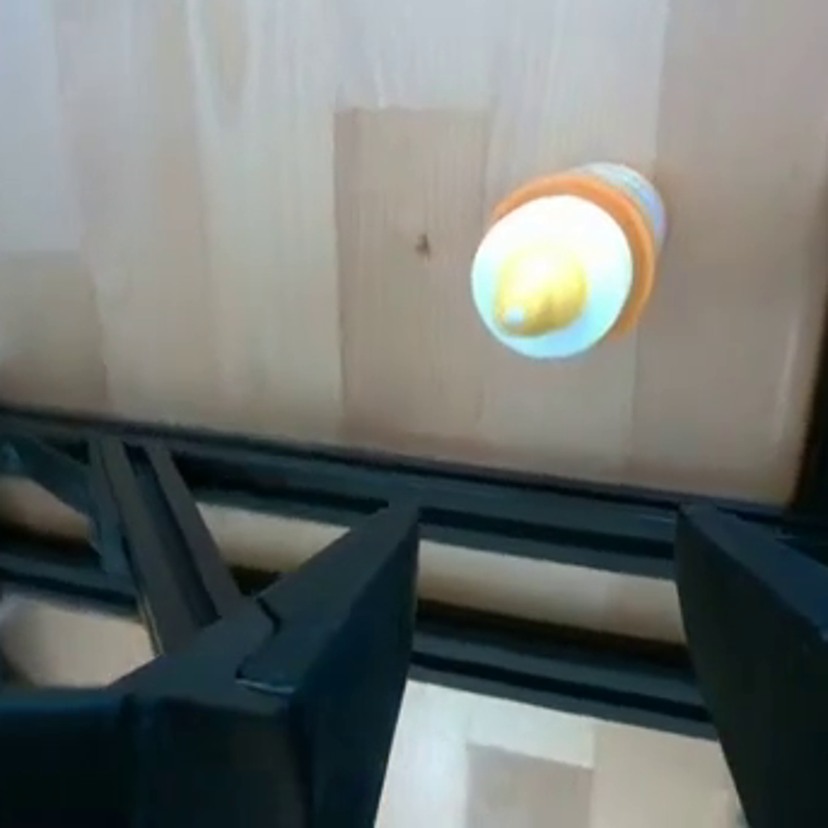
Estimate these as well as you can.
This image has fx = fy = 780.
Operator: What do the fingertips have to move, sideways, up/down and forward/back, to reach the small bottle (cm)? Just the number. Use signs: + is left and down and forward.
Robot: (-0.5, -3.3, 3.4)
